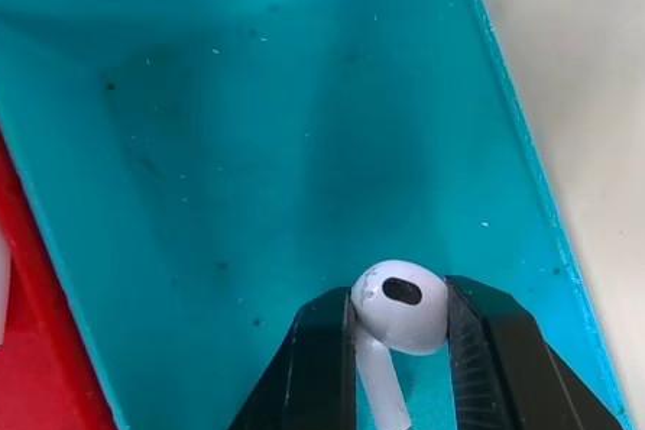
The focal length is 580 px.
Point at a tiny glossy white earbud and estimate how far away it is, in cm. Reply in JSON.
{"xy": [398, 296], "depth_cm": 9.7}
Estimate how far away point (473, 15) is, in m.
0.124
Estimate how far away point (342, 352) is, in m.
0.074
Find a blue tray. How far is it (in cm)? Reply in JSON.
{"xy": [253, 100], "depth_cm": 12.7}
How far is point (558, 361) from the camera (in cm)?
7.2
